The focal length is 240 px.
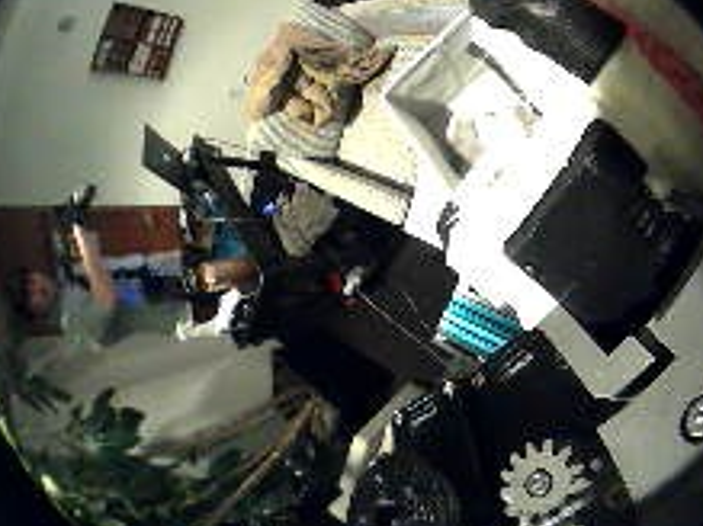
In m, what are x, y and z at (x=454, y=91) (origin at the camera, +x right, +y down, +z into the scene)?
(0.177, -0.300, 0.333)

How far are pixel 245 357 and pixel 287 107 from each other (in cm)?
212.2

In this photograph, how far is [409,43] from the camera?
2.230ft

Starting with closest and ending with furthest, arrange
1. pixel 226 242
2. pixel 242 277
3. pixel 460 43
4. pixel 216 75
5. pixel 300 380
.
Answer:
pixel 460 43
pixel 242 277
pixel 226 242
pixel 300 380
pixel 216 75

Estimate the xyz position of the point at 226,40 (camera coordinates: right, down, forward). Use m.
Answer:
(-1.224, -1.865, 1.454)

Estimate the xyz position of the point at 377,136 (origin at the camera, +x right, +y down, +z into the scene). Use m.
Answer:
(0.092, -0.493, 0.861)

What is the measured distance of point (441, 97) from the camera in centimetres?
34.0

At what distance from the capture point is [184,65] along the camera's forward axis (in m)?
1.39

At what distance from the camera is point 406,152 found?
793mm

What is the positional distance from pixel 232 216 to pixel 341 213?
59.5cm

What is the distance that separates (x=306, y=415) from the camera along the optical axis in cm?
134.0

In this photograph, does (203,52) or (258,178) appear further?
(258,178)

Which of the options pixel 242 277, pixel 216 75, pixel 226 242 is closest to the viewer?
pixel 242 277

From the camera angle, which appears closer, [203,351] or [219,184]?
[219,184]

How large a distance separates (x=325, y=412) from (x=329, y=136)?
1.40 metres

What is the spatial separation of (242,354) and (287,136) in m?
2.01

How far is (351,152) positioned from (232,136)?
183.4cm

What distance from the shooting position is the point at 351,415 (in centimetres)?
126.9

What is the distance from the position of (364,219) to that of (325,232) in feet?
0.72

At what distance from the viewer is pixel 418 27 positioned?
58.9 cm

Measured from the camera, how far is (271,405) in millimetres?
1271

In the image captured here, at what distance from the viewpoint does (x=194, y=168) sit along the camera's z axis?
1035mm

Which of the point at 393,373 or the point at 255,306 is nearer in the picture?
the point at 255,306
